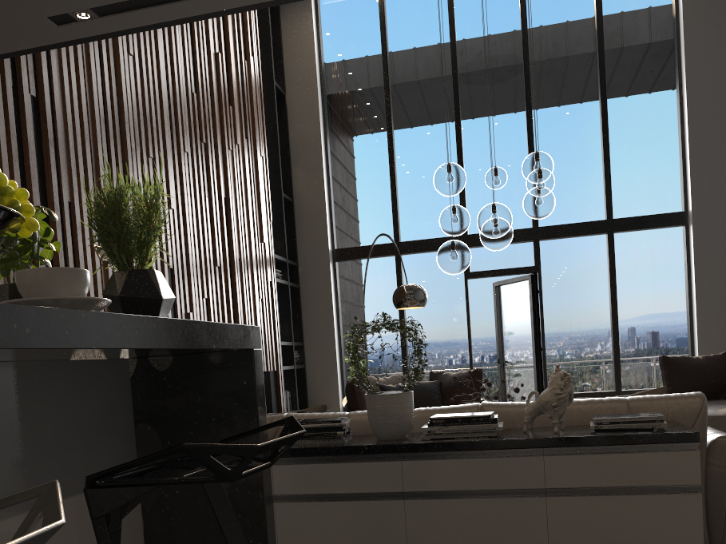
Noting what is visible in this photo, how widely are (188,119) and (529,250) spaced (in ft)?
15.2

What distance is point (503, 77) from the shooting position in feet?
30.2

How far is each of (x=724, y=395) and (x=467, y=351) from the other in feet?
9.91

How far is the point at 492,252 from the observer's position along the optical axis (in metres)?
8.98

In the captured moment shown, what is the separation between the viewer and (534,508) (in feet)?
8.91

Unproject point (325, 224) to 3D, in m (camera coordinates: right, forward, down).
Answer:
(-0.48, 9.19, -0.60)

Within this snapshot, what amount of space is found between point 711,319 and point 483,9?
4647mm

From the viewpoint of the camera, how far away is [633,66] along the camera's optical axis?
8.88 m

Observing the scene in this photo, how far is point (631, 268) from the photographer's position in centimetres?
862

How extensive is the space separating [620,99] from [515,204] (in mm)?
1675

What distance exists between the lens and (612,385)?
8.50 m

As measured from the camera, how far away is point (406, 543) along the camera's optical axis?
2803 mm

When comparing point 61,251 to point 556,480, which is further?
point 61,251

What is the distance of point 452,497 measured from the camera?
9.21 feet

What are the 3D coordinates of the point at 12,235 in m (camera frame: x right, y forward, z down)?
(-0.77, 1.55, -0.08)

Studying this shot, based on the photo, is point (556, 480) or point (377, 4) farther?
point (377, 4)

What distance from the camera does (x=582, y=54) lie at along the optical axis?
902 cm

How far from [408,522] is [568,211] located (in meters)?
6.69

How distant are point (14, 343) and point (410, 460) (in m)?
2.27

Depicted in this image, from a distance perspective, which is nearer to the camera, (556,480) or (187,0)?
(556,480)

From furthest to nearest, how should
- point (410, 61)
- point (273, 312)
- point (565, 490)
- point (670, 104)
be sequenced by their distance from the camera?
point (410, 61) > point (670, 104) > point (273, 312) > point (565, 490)

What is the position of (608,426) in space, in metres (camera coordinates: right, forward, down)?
(1.00, 2.81, 0.62)

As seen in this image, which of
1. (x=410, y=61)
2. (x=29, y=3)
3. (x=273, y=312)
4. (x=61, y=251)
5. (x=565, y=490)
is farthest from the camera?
(x=410, y=61)
